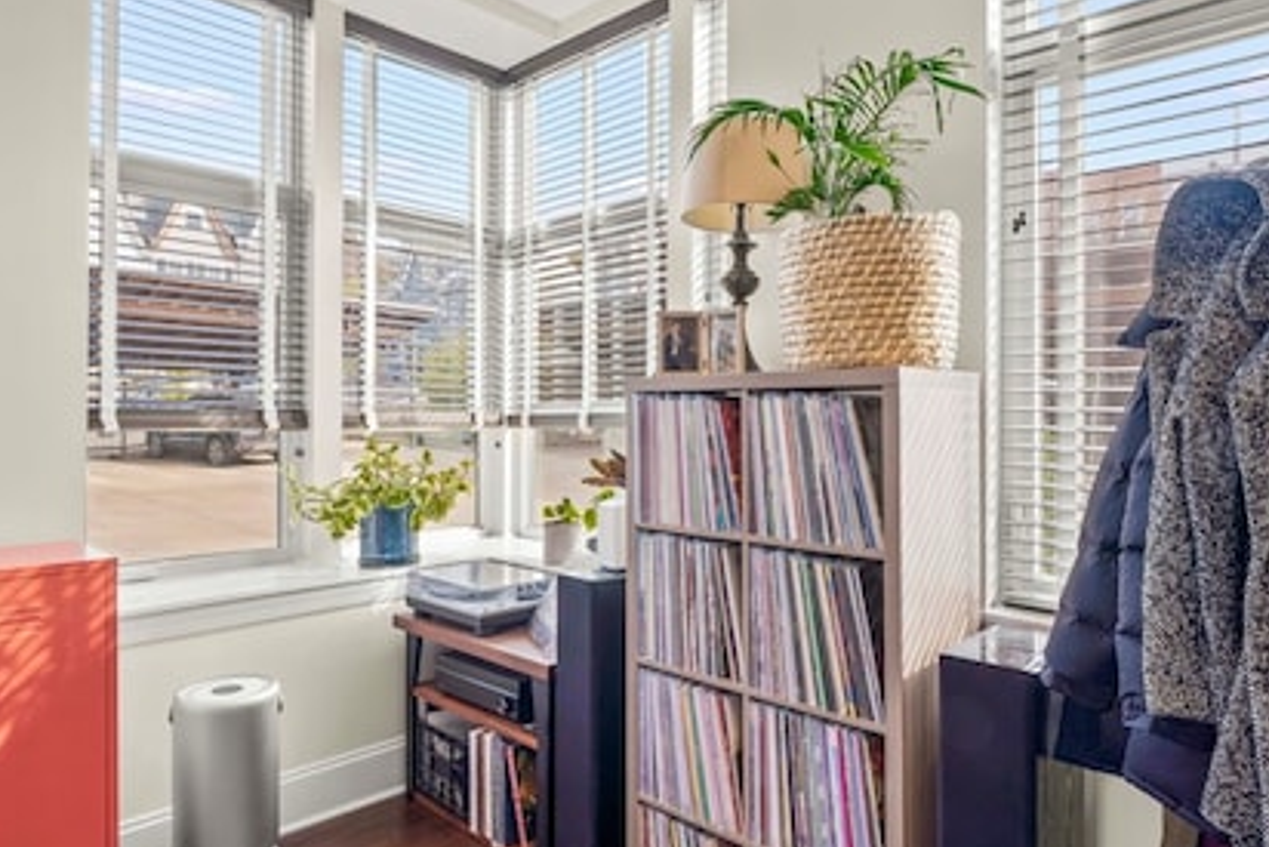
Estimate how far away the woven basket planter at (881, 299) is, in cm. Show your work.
Opposite edges: (781, 290), (960, 290)
Real size ≈ 33.5 cm
Apparent size = 960 - 781 = 179 px
Focal length ≈ 860 px
Depth = focal length × real size / apparent size = 860 × 33.5 / 179 = 160.9 cm
